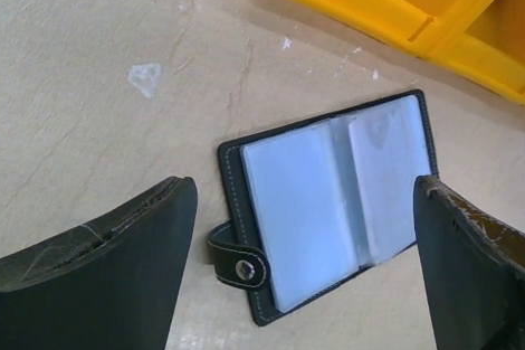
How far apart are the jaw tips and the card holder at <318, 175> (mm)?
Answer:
Something like 136mm.
